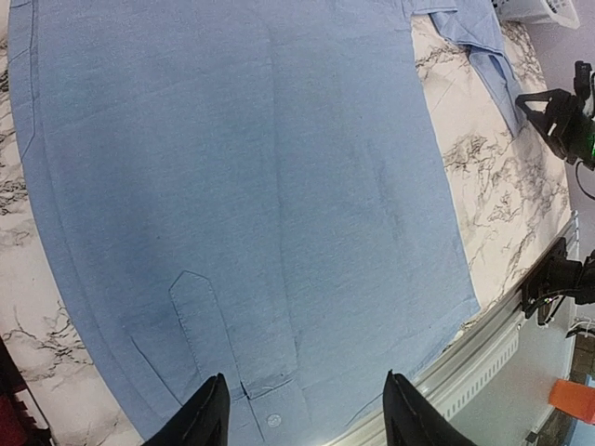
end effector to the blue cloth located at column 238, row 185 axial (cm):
14
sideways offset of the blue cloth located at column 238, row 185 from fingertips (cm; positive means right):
-5
